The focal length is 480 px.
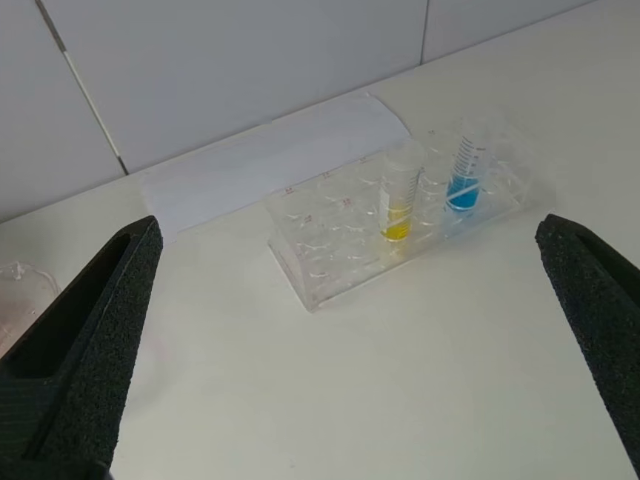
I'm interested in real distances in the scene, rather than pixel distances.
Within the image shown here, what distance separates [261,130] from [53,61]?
0.225 m

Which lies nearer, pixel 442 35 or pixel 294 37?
pixel 294 37

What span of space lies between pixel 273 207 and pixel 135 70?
191 millimetres

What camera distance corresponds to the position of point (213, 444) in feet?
1.178

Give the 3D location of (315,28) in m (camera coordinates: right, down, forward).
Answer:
(-0.005, -0.234, 0.530)

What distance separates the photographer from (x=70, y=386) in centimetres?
7.1

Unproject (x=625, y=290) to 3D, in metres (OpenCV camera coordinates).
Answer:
(0.058, 0.009, 0.090)

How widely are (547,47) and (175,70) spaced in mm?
492

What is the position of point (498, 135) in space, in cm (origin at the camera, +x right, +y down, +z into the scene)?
(20.3, -11.9, 54.7)

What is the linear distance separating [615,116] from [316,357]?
453 millimetres

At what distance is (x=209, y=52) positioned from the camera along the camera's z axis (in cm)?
49.1

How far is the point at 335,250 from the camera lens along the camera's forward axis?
1.506ft

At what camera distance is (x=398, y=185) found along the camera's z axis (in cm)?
36.9

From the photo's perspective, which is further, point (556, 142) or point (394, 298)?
point (556, 142)

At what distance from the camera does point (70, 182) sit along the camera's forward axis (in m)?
0.521

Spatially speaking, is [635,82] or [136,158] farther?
[635,82]

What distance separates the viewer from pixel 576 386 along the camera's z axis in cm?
37.1

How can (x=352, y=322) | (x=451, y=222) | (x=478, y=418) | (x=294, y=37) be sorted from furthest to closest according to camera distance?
(x=294, y=37) → (x=451, y=222) → (x=352, y=322) → (x=478, y=418)

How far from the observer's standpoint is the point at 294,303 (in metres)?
0.430

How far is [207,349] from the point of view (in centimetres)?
40.8

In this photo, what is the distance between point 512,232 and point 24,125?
48.3 centimetres

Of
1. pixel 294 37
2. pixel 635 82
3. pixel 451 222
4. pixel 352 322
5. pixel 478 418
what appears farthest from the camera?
pixel 635 82

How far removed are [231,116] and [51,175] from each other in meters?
0.206
